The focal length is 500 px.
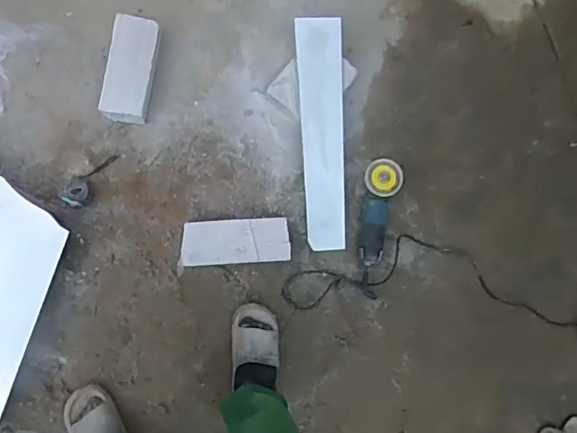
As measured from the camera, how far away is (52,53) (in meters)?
1.371

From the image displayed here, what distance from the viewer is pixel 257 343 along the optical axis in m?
1.270

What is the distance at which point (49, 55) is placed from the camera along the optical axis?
1369 mm

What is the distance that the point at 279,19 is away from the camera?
1.480 metres

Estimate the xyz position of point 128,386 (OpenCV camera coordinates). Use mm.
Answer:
(-414, 439, 1246)

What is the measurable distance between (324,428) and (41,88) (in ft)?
3.994

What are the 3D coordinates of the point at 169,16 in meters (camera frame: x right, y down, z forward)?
(-0.347, -0.579, 1.439)

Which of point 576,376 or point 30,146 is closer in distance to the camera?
point 30,146

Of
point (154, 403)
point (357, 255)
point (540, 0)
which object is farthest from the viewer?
point (540, 0)

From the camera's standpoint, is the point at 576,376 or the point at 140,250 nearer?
the point at 140,250

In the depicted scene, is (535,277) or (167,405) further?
(535,277)

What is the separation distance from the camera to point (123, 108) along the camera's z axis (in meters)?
1.280

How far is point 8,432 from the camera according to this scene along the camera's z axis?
1.193 metres

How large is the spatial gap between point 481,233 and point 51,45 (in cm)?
134.7

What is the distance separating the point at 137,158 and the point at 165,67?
28.0cm

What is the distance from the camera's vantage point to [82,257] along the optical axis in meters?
1.266

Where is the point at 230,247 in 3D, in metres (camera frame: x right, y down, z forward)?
(-0.153, 0.081, 1.281)

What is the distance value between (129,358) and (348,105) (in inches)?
37.23

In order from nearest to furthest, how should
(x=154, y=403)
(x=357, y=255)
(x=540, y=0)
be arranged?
(x=154, y=403) < (x=357, y=255) < (x=540, y=0)

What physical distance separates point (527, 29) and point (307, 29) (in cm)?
72.6

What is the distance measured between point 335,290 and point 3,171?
944 mm

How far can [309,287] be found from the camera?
1374 mm

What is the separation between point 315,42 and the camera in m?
1.328
